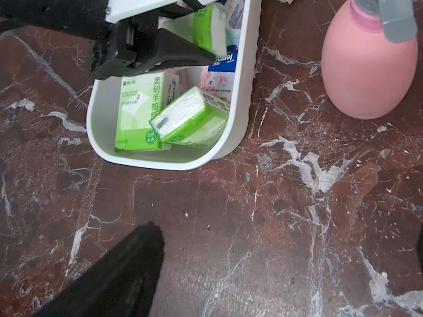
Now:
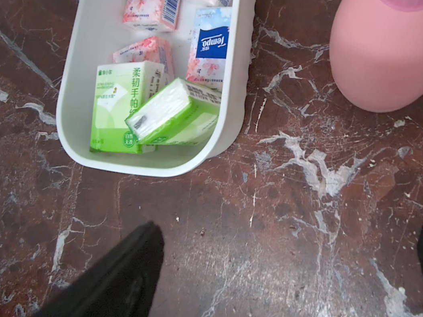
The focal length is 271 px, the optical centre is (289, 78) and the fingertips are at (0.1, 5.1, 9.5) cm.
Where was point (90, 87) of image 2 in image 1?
[115, 95]
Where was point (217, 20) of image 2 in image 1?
[227, 39]
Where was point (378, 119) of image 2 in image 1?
[363, 125]
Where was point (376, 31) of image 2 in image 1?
[353, 48]
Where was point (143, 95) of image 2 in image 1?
[162, 101]
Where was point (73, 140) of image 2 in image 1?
[100, 140]
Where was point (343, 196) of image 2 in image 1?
[334, 193]
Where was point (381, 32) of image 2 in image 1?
[356, 49]
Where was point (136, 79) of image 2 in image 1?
[157, 87]
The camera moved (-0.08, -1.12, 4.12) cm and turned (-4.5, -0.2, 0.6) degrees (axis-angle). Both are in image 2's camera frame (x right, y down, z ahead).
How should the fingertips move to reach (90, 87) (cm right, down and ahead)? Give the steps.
Match in image 1: (115, 95)
Lens distortion: small
With the camera's turn undone = (115, 95) rotated by (4.5, 0.2, -0.6) degrees = (117, 75)
Parallax in x = 117 − 90 = 27 px
Pixels from centre = 117 − 289 = -172 px
Depth = (focal length × move right − pixels from centre × move ahead) ÷ parallax = (271 × (-0.08) − (-172) × 4.12) ÷ 27 = (-21.68 − (-708.64)) ÷ 27 = 686.96 ÷ 27 = 25.4 cm
Right of the camera ≈ -18.8 cm
Down from the camera ≈ 0.8 cm
Offset = (right, down, depth) − fingertips = (-18.8, 0.8, 25.4) − (0.1, 5.1, 9.5) = (-18.9, -4.3, 15.9) cm
Is that point where the fingertips would close? no
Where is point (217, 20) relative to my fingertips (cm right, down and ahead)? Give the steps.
Match in image 1: (227, 39)
Lens distortion: small, but non-square pixels can throw off triangulation
Depth ≈ 25.9 cm
Right of the camera ≈ -6.9 cm
Down from the camera ≈ -5.2 cm
Offset = (right, down, depth) − fingertips = (-6.9, -5.2, 25.9) − (0.1, 5.1, 9.5) = (-7.0, -10.3, 16.4) cm
Is that point where the fingertips would close? no
